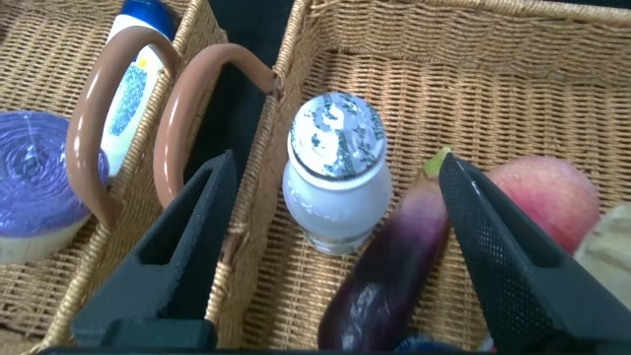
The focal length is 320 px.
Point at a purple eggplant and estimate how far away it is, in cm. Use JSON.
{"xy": [394, 266], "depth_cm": 18.5}
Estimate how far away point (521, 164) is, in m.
0.192
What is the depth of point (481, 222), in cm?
10.5
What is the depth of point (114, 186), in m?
0.194
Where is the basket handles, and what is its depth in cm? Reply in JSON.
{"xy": [175, 128], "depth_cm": 13.9}
